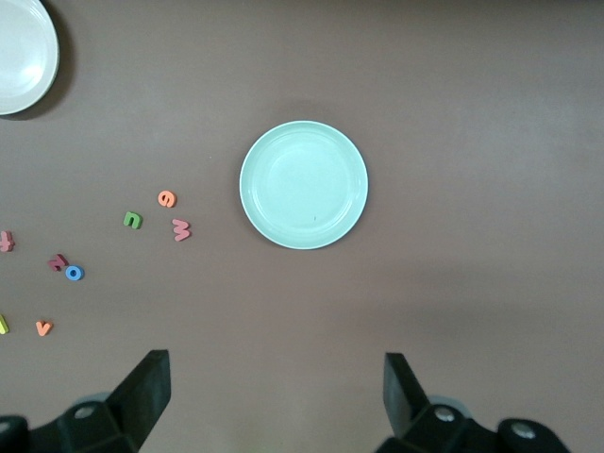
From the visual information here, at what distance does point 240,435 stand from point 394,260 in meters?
0.416

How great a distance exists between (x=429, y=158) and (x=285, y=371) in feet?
1.426

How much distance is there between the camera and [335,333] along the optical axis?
625 millimetres

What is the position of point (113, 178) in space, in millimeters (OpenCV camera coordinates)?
(-308, -79, 587)

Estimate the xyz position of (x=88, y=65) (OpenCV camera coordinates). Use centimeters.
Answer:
(-33.6, -25.2, 56.1)

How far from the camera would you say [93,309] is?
61.8cm

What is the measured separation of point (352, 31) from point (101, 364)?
0.694 meters

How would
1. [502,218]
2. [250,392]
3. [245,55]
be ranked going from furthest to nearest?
[250,392] → [502,218] → [245,55]

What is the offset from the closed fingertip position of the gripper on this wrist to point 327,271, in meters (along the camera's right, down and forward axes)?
(0.050, 0.013, 0.447)

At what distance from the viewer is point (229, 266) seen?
1.999 ft

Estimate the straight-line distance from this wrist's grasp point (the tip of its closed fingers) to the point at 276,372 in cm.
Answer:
51.0

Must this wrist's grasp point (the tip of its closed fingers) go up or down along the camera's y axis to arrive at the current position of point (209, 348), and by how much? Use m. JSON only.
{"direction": "down", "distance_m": 0.149}

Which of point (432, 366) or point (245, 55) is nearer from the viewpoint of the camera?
point (245, 55)

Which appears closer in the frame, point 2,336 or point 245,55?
point 245,55

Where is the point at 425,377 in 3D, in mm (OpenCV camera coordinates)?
(211, 261, 635)

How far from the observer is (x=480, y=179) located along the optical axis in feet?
1.940

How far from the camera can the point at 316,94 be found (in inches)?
22.50

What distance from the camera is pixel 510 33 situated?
0.560 meters

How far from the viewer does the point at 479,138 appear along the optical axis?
58.2 centimetres

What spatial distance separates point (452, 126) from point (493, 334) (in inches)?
14.19

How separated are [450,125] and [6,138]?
0.708m

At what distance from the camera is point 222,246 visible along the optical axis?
23.81 inches

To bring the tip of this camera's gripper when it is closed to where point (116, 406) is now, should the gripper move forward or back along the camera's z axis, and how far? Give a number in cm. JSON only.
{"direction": "back", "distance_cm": 5.1}

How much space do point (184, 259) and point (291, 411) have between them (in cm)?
32.7

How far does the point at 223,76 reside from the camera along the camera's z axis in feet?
1.857

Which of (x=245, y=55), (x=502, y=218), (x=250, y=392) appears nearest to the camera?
(x=245, y=55)

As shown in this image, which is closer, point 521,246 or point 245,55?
point 245,55
